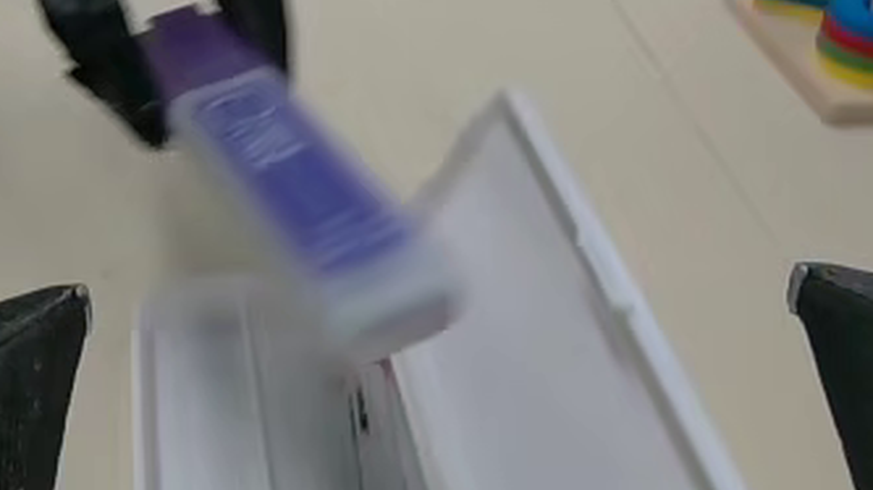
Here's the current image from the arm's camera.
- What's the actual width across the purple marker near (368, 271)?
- The purple marker near (368, 271) is roughly 2.4 cm across.
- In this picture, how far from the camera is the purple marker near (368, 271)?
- The distance from the camera to the purple marker near (368, 271) is 19.2 cm.
